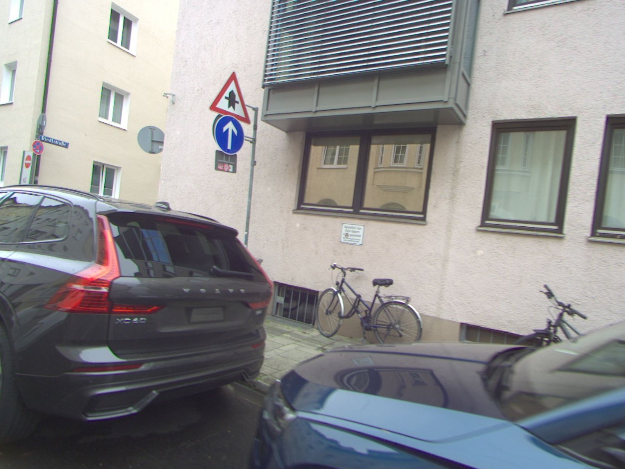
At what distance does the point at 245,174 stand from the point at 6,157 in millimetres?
12177

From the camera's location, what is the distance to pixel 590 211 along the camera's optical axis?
414cm

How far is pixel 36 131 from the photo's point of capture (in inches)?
505

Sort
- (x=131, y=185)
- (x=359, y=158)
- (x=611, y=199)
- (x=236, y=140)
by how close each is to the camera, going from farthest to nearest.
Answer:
(x=131, y=185), (x=236, y=140), (x=359, y=158), (x=611, y=199)

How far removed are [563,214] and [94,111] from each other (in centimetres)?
1523

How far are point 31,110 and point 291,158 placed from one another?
10.9 metres

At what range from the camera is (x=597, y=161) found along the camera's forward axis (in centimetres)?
414

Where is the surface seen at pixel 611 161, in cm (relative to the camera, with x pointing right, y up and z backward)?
(334, 79, -412)

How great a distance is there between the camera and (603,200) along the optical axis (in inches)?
162

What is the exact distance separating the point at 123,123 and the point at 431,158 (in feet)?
45.6

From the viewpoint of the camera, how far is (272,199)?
22.4 feet

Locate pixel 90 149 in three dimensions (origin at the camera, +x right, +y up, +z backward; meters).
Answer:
(-7.91, 2.91, -14.41)

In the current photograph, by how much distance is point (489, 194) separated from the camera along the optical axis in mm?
4806

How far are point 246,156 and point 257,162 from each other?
30 cm

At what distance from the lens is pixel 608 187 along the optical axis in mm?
4133

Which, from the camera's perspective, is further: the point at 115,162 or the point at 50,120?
the point at 115,162

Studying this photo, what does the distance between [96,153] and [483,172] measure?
14159 millimetres

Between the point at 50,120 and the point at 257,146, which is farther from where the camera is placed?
the point at 50,120

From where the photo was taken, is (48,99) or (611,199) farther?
(48,99)

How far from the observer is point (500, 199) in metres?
5.03

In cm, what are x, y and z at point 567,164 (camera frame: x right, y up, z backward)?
(300, 79, -437)

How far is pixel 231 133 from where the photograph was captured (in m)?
6.38

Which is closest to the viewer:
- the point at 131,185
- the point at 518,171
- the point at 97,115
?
the point at 518,171
